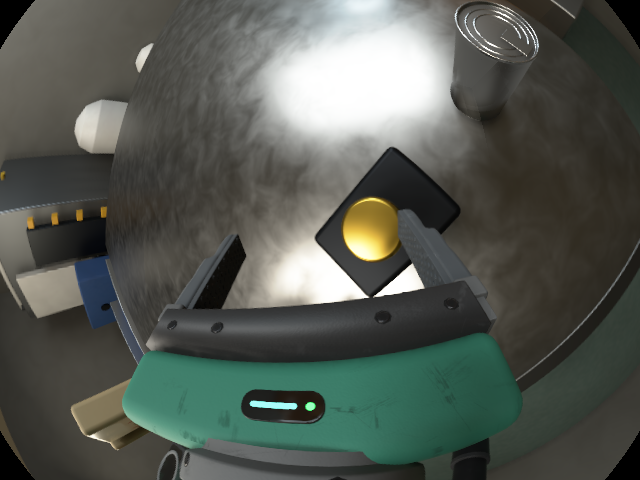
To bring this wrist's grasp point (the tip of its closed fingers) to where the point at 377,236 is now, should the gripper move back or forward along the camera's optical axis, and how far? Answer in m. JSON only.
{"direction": "forward", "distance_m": 0.026}

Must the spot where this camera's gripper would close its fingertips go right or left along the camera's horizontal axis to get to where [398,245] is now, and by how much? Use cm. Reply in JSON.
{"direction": "right", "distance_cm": 6.5}

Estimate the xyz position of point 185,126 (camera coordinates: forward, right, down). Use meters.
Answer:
(0.438, -0.333, -0.281)

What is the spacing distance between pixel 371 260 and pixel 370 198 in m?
0.052

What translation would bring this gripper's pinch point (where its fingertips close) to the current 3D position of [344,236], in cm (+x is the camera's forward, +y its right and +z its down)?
(4.0, 2.3, 0.1)

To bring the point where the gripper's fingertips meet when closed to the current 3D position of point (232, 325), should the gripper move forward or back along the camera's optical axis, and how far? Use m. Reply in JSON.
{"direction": "back", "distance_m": 0.090}

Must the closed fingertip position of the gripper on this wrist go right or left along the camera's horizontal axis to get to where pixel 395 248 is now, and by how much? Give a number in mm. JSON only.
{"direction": "right", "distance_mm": 63}

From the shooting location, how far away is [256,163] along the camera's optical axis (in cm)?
34.5

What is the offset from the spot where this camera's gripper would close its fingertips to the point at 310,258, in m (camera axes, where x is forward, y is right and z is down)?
(0.171, -0.012, 0.031)

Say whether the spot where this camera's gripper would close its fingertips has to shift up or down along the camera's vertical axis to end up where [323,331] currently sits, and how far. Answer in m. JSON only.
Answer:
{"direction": "down", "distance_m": 0.028}

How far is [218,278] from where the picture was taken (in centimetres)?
11.9

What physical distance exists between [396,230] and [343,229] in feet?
0.150

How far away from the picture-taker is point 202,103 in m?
0.399

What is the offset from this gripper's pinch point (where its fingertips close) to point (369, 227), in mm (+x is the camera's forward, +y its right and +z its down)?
(28, 42, -6)

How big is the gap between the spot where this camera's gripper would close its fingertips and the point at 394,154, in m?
0.121

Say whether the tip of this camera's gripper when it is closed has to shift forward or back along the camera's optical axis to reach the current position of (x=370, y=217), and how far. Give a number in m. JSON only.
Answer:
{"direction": "forward", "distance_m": 0.027}

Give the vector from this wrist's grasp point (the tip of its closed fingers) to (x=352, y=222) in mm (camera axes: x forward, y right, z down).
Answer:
(35, 29, -11)

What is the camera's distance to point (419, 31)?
19.3cm

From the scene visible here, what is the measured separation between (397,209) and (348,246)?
0.052 meters

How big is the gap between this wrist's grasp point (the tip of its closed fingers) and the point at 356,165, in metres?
0.158
